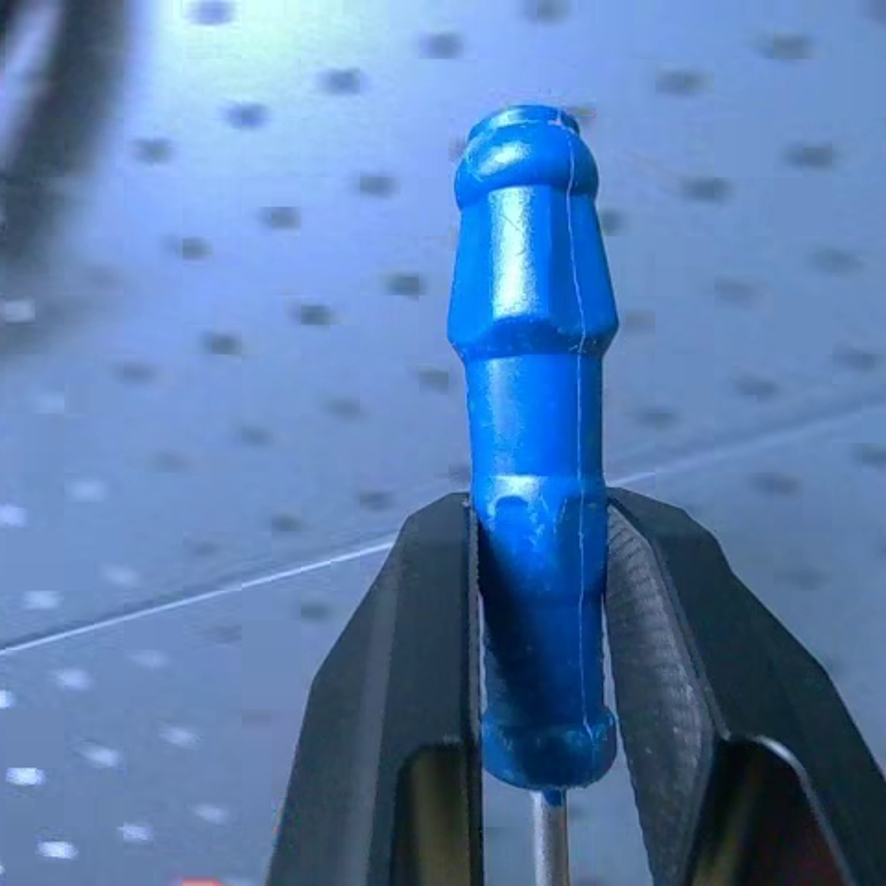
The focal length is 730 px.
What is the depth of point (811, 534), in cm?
17.4
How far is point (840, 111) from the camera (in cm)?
15.7
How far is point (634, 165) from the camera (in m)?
0.163
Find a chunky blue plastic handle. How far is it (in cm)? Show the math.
Pixel: (532, 443)
Edge pixels: (532, 106), (532, 789)
Span in the image = 789 - 106 = 683 px
Actual span ≈ 8.7 cm
Distance from the camera = focal length * actual span / span in the image = 730 * 8.7 / 683 = 9.3 cm
